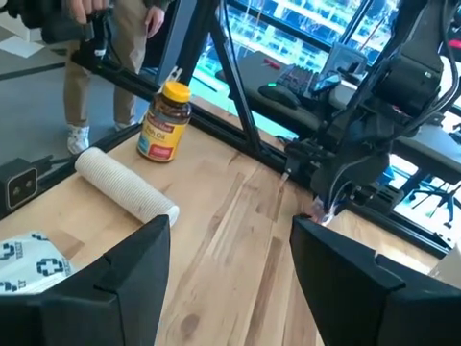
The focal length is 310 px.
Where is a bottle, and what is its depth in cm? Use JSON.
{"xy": [168, 111], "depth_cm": 51.6}
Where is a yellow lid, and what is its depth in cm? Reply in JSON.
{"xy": [177, 91], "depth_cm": 51.2}
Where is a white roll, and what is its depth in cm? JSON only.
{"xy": [110, 177], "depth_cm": 43.3}
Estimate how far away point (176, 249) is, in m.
0.423
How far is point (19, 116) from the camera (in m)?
1.857
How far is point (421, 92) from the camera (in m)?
0.382
